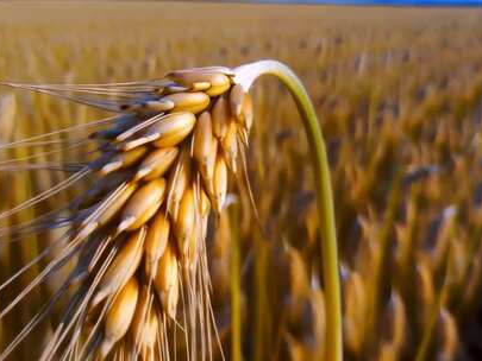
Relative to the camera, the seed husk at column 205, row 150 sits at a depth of 10.9 centimeters.
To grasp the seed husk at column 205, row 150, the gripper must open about 0.3 centimeters.
